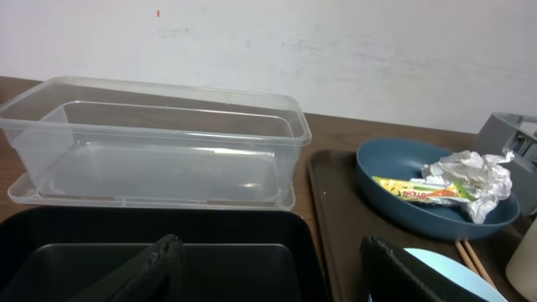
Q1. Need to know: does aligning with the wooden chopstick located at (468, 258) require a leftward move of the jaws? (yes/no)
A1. no

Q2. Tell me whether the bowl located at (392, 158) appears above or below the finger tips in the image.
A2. above

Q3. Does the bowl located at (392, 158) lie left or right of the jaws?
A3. right

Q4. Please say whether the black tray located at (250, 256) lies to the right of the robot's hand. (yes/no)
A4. no

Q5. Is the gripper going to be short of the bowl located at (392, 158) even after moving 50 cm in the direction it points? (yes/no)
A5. no

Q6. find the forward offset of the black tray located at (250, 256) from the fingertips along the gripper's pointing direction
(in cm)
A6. 13.2 cm

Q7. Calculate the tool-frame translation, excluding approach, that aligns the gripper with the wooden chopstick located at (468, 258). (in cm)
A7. right 22.7 cm and down 17.4 cm

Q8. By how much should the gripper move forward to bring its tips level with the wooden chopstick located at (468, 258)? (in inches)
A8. 6.0 in

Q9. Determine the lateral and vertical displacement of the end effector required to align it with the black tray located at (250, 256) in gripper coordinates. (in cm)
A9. left 2.0 cm and down 14.7 cm

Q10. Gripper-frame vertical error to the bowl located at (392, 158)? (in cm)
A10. down 13.6 cm

